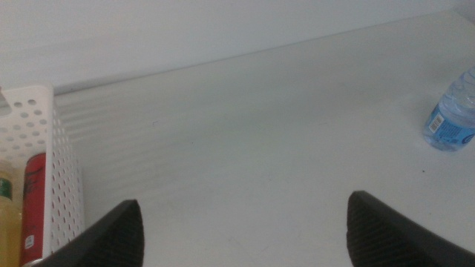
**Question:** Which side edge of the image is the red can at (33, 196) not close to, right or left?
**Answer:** Right.

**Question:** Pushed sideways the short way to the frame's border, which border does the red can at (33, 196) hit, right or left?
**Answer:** Left.

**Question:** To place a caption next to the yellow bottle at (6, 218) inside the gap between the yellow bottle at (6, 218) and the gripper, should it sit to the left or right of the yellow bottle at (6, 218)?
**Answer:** Right.

